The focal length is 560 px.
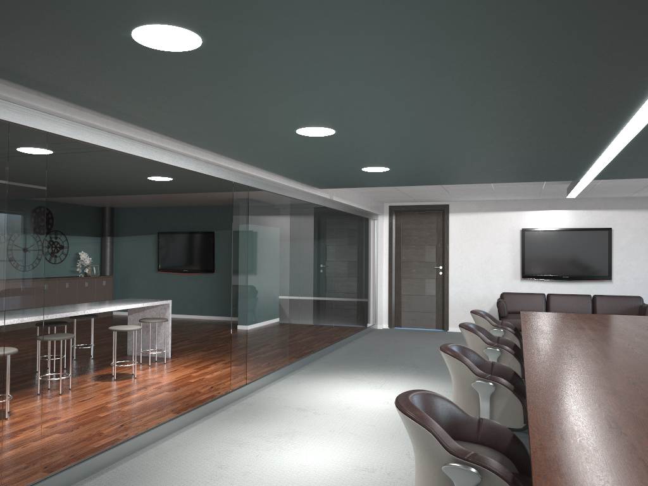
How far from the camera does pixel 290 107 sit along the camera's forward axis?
2.97m

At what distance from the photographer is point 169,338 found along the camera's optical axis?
22.3ft

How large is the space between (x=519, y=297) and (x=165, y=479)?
6.49 metres

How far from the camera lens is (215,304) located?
1091cm

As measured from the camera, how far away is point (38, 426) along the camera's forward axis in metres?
2.86

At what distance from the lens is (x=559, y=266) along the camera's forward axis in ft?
28.9

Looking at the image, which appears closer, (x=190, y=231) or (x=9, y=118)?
(x=9, y=118)

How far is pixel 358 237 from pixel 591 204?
3700 millimetres

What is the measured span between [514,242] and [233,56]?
7.80 metres

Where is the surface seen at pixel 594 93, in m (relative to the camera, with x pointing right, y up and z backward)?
(1.28, 0.71, -2.66)

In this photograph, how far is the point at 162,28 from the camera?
6.32 ft

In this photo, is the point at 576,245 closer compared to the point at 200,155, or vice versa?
the point at 200,155

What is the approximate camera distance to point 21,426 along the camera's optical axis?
2.76 meters

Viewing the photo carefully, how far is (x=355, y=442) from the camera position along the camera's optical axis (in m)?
3.78

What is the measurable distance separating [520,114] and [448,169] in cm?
197

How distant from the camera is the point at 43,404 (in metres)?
4.65

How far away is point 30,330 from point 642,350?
11.1 ft

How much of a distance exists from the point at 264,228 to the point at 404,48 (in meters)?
3.47

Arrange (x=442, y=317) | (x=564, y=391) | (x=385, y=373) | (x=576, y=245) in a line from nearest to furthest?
(x=564, y=391)
(x=385, y=373)
(x=576, y=245)
(x=442, y=317)

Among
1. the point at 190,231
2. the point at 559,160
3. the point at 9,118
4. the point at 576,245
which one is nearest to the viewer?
the point at 9,118

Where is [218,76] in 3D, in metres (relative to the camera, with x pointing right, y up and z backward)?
(-0.46, 0.73, -2.45)

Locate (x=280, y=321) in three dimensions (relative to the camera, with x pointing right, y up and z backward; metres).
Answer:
(-0.45, -0.80, -5.77)

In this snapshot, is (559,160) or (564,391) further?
(559,160)
